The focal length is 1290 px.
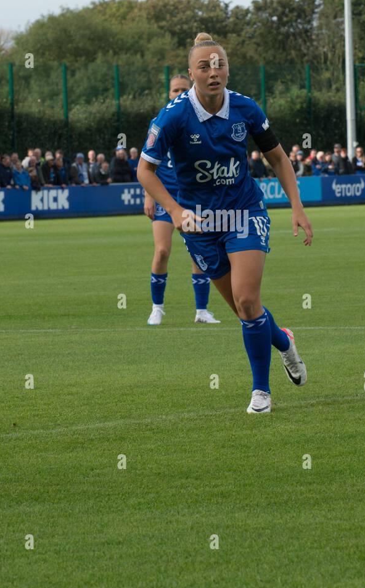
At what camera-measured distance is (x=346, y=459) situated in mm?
6587

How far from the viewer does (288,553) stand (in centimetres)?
505

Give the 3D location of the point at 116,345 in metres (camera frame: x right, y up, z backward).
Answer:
(-0.57, -0.45, -11.27)

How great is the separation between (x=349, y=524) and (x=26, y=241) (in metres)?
21.7

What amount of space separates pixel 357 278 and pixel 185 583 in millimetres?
12421

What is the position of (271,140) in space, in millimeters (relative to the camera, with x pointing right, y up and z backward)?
(571, 984, -8241)

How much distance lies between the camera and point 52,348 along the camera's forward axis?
36.7 ft

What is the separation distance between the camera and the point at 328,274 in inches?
693

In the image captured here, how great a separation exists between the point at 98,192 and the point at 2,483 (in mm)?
30610

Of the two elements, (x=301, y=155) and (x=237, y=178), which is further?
(x=301, y=155)

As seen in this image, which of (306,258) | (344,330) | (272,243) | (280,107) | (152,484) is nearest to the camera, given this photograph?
(152,484)

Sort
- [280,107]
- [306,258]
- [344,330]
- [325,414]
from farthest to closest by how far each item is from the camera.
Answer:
1. [280,107]
2. [306,258]
3. [344,330]
4. [325,414]

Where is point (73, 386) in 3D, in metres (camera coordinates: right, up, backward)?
(-0.77, -0.65, -9.19)

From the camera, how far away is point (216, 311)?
13963 mm

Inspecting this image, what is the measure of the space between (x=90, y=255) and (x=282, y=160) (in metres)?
14.0

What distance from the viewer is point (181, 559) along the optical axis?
198 inches

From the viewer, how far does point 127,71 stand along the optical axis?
4962cm

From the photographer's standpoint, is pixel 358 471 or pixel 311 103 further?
pixel 311 103

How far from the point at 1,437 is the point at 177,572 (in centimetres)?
282

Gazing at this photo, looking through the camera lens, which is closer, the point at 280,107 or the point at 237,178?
the point at 237,178

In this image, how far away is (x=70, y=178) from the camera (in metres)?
37.9

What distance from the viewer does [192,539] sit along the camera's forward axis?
5.28 meters

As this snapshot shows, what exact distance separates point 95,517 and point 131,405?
8.94 feet
